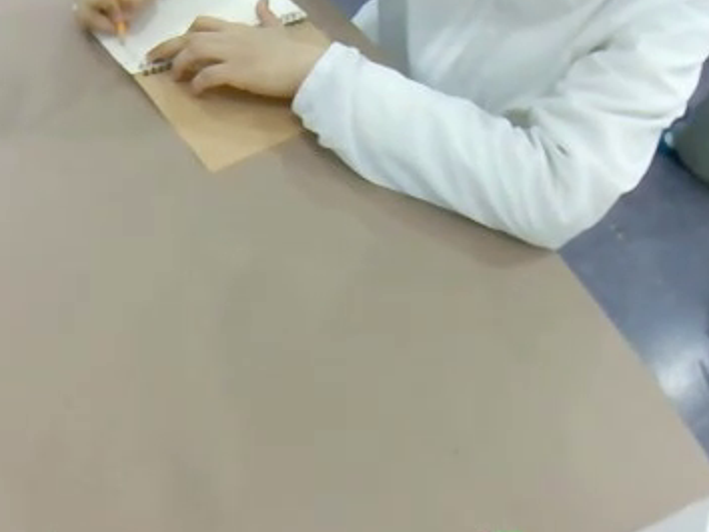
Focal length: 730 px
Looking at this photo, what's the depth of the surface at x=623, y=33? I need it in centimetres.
59.2 cm

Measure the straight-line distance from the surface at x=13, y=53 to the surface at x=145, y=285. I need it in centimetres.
31.7 cm

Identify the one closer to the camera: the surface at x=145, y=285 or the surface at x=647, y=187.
The surface at x=145, y=285

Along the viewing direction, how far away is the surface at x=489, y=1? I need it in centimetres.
70.2 cm

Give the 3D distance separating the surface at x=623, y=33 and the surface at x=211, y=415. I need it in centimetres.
47.1 cm

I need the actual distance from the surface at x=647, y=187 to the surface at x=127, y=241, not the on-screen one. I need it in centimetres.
189.5 cm

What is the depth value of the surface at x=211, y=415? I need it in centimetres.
50.4 cm

